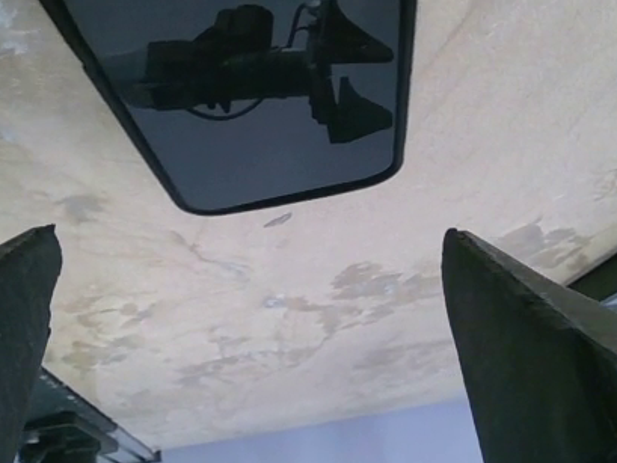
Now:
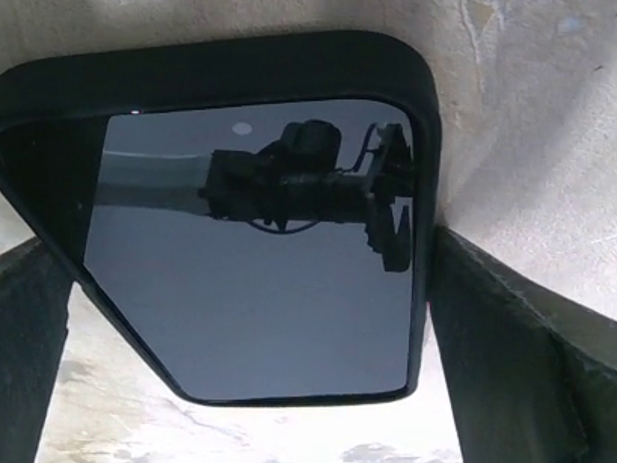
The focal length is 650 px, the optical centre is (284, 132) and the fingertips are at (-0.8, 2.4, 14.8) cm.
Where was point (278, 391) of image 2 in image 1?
[275, 192]
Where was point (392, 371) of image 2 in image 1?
[380, 153]
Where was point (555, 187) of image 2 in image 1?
out of view
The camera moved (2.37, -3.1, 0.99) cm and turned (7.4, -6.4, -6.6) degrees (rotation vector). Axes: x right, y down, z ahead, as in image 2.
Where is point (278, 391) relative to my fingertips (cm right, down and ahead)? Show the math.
Same point in image 1: (275, 192)
Lens distortion: small
Without the rotation = (275, 192) rotated by (-7.4, 6.4, 6.6) degrees = (336, 281)
Shift in y = 281 - 391 = -110 px
Pixels from centre = 281 - 132 = 149 px
Depth = (focal length × move down - pixels from centre × move ahead) / shift = (650 × (-3.1) - 149 × 0.99) / (-110) = (-2015 - 147.51) / (-110) = -2162.51 / (-110) = 19.7 cm
Right of the camera = (x - centre x) × depth / focal length = (278 - 284) × 19.7 / 650 = -0.2 cm
Down from the camera = (y - centre y) × depth / focal length = (391 - 132) × 19.7 / 650 = 7.8 cm
Offset = (right, down, depth) - fingertips = (-0.2, 7.8, 19.7) - (-0.8, 2.4, 14.8) = (0.6, 5.4, 4.9) cm
Is that point where the fingertips would close? no
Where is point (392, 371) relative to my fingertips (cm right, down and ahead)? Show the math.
Same point in image 1: (380, 153)
Lens distortion: small
Without the rotation = (380, 153) rotated by (-7.4, 6.4, 6.6) degrees = (449, 255)
Shift in y = 255 - 371 = -116 px
Pixels from centre = 255 - 132 = 123 px
Depth = (focal length × move down - pixels from centre × move ahead) / shift = (650 × (-3.1) - 123 × 0.99) / (-116) = (-2015 - 121.77) / (-116) = -2136.77 / (-116) = 18.4 cm
Right of the camera = (x - centre x) × depth / focal length = (392 - 284) × 18.4 / 650 = 3.1 cm
Down from the camera = (y - centre y) × depth / focal length = (371 - 132) × 18.4 / 650 = 6.8 cm
Offset = (right, down, depth) - fingertips = (3.1, 6.8, 18.4) - (-0.8, 2.4, 14.8) = (3.9, 4.4, 3.6) cm
Is that point where the fingertips would close? no
